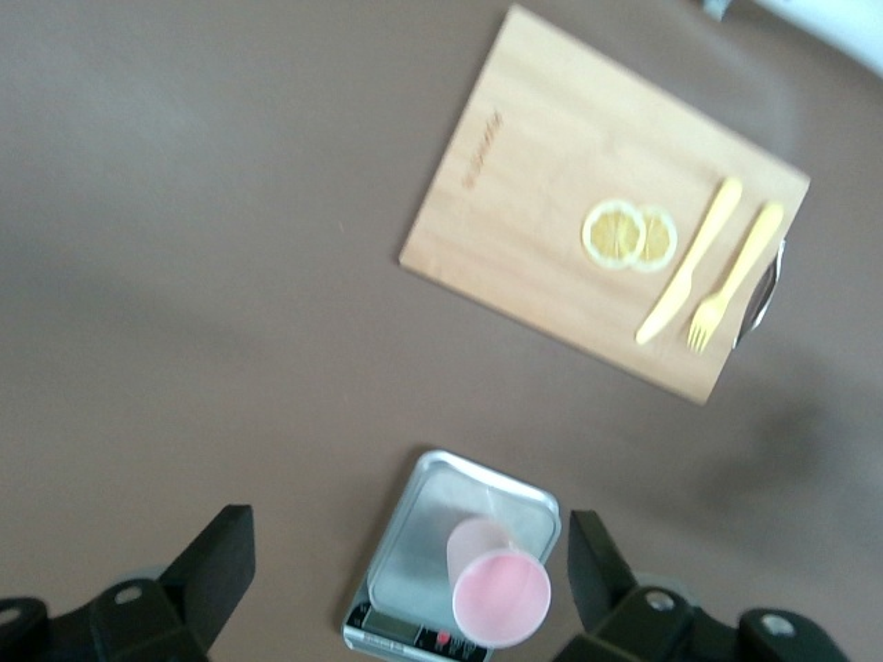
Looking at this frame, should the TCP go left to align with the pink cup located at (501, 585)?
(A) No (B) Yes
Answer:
(A) No
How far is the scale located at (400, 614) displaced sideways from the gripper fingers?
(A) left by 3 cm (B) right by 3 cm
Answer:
(A) left by 3 cm
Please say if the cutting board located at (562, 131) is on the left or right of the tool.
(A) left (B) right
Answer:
(B) right
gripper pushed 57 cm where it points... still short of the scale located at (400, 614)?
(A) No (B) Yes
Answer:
(A) No
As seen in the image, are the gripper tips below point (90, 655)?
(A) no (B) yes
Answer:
(A) no
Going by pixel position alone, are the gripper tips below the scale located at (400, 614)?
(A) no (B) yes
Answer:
(A) no
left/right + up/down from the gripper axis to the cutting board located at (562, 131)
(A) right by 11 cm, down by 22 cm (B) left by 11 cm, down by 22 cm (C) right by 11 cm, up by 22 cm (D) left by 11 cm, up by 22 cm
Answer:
(C) right by 11 cm, up by 22 cm
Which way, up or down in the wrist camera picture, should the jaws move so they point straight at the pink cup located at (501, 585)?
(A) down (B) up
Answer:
(A) down
